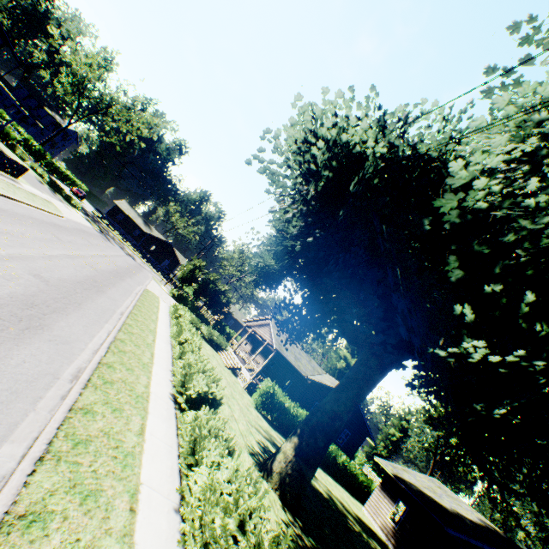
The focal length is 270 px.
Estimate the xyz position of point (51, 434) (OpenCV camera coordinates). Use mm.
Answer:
(-3949, 2828, 4852)

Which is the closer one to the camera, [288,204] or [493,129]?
[493,129]

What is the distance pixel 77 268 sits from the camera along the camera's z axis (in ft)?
48.7

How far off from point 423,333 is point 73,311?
38.3ft

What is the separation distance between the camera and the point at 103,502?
457 cm

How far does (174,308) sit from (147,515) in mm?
21173

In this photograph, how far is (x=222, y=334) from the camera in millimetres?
44156

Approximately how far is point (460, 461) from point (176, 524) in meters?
9.94

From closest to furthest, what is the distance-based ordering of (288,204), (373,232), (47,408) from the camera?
(47,408), (373,232), (288,204)

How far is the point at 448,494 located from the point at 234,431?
20254 millimetres

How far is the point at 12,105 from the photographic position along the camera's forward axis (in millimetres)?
60438

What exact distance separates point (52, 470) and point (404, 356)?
399 inches

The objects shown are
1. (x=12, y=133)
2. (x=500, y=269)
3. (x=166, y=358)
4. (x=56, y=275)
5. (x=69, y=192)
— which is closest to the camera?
(x=500, y=269)

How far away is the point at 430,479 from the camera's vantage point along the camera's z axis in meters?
23.4

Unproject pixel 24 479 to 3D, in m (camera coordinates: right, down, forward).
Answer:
(-3.55, 2.92, 3.90)

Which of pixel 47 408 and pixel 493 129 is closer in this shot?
pixel 47 408

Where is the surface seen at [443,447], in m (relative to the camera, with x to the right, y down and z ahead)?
(30.07, 30.84, 48.97)

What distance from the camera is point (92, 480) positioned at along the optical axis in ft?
15.5

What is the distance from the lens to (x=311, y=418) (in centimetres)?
1205

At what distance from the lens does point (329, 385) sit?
26.8 m

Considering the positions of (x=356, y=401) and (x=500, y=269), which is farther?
(x=356, y=401)

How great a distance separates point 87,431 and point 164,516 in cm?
225

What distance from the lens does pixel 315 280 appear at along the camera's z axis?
12.9m
